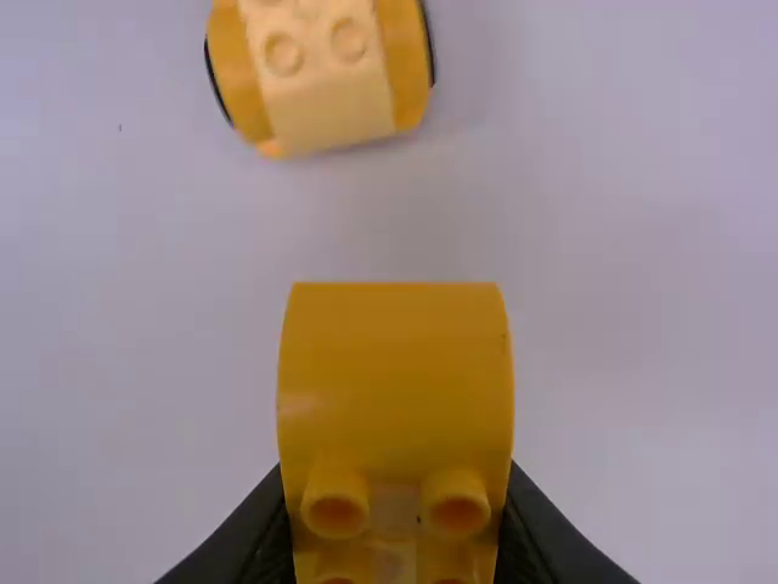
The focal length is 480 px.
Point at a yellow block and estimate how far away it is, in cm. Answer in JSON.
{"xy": [395, 371], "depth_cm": 6.2}
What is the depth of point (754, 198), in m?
0.167
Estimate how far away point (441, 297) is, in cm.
6.8
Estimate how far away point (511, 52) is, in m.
0.149
